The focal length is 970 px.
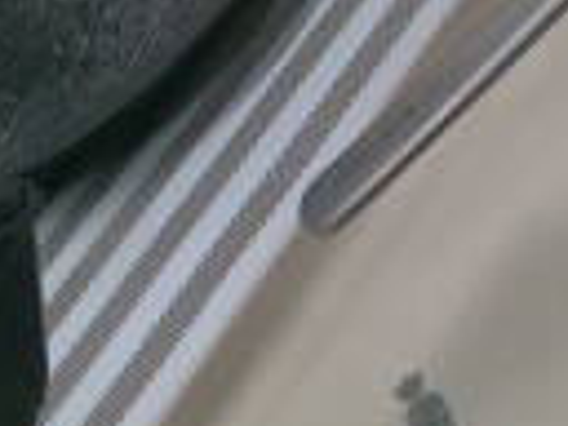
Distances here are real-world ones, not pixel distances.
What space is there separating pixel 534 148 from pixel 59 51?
0.196 metres

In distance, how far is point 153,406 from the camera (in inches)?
8.81

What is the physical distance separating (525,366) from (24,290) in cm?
10.4

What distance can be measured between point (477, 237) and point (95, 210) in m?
0.129

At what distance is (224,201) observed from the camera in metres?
0.252

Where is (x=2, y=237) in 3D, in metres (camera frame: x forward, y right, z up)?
(0.093, -0.027, -0.002)

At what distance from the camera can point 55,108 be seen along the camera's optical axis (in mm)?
313

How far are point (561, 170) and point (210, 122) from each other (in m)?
0.115

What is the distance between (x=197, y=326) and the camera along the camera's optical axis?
0.231 m

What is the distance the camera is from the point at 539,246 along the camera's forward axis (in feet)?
0.610

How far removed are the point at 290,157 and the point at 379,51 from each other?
0.122ft

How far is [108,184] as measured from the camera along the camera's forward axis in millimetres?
289

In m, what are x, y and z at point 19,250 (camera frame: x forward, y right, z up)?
(0.097, -0.026, -0.004)

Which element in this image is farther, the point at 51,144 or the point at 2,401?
the point at 51,144

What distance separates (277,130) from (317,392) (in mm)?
84

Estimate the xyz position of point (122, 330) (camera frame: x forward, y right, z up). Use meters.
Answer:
(0.246, -0.040, -0.029)

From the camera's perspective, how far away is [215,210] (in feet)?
0.828

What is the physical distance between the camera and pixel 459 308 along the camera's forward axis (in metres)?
0.189

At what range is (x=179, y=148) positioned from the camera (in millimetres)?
277
